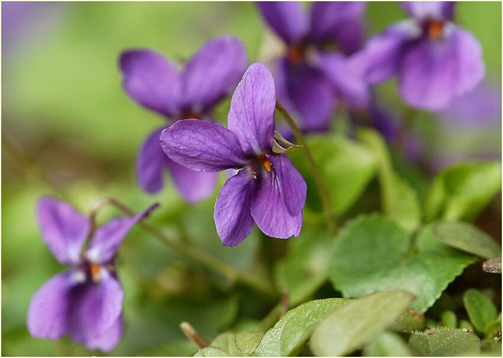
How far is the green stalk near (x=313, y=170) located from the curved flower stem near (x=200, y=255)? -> approximately 0.023 m
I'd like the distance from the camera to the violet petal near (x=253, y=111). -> approximately 0.093 m
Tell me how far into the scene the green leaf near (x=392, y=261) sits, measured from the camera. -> approximately 0.109 m
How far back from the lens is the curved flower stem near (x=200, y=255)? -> approximately 0.121 m
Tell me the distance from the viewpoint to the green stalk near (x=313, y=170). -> approximately 0.107 m
